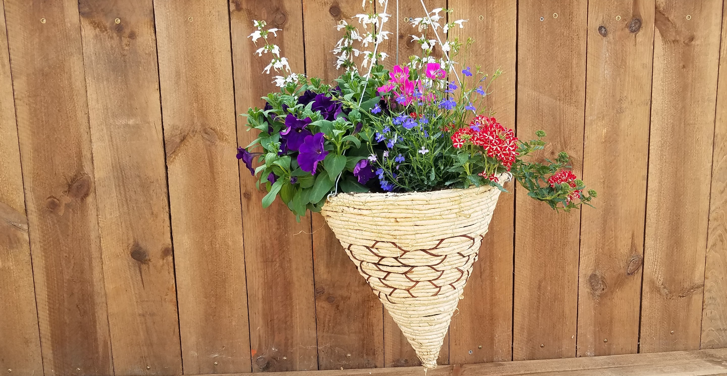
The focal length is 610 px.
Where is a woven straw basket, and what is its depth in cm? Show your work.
Pixel: (415, 252)
Endpoints: (393, 193), (435, 366)
Apparent span = √((435 − 393)² + (366 − 193)²) = 178 px
Physical span ≈ 30.3 cm
Depth = focal length × physical span / apparent span = 610 × 30.3 / 178 = 103.8 cm
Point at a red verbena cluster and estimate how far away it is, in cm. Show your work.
Pixel: (489, 139)
Endpoints: (461, 128), (519, 154)
Apparent span = √((519 − 461)² + (154 − 128)²) = 64 px
Physical span ≈ 10.3 cm
Depth = focal length × physical span / apparent span = 610 × 10.3 / 64 = 98.2 cm
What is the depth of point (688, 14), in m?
1.398
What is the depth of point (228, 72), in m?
1.341
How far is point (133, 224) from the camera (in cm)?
139.4
